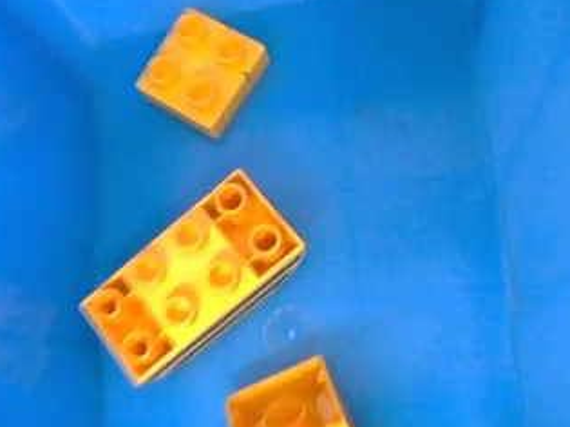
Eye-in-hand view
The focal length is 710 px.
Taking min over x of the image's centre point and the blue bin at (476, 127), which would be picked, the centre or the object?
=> the centre
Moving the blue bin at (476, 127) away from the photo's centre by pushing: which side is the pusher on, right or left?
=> left
